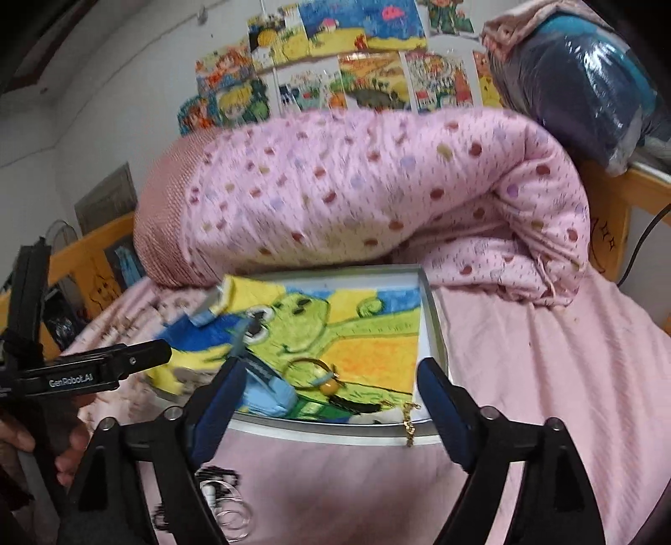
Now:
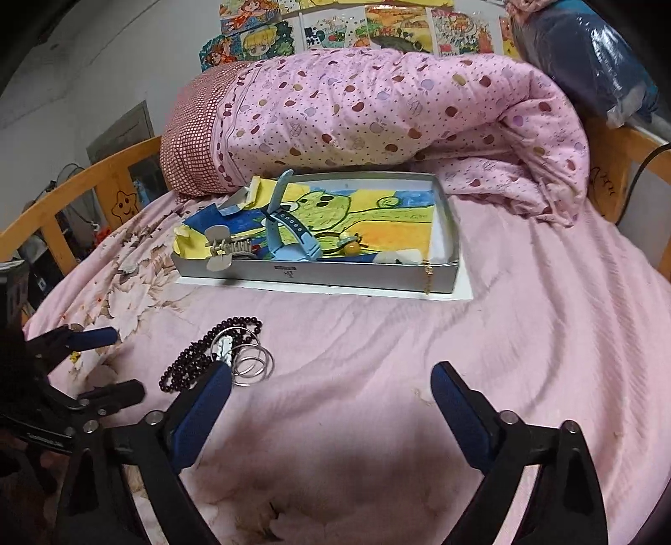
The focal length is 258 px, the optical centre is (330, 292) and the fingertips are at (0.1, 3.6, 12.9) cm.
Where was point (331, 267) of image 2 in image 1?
[305, 425]
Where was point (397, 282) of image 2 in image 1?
[377, 435]
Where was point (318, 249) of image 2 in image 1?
[292, 395]
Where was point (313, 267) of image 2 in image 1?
[286, 423]
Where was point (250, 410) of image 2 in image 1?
out of view
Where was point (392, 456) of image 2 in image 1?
out of view
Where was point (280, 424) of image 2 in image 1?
out of view
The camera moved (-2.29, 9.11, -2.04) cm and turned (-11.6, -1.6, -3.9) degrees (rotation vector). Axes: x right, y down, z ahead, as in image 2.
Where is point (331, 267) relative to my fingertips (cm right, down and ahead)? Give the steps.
In image 1: (305, 425)
Lens distortion: too large to triangulate
Depth by eye ≈ 23.6 cm
Right of the camera = (x − centre x) × depth ÷ focal length = (331 − 330) × 23.6 ÷ 258 = 0.1 cm
Down from the camera = (y − centre y) × depth ÷ focal length = (267 − 292) × 23.6 ÷ 258 = -2.3 cm
From the fingertips = (right, down, depth) − fingertips = (0.1, -2.3, 23.6) − (0.1, 3.6, 12.9) = (0.0, -5.9, 10.7) cm
Would closing now pinch that exact spot? no
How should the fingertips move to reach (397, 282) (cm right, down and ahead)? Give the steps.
In image 1: (377, 435)
Lens distortion: too large to triangulate
Depth by eye ≈ 22.9 cm
Right of the camera ≈ 6.1 cm
Down from the camera ≈ -0.9 cm
From the fingertips = (right, down, depth) − fingertips = (6.1, -0.9, 22.9) − (0.1, 3.6, 12.9) = (6.0, -4.5, 10.0) cm
Would closing now pinch that exact spot? no
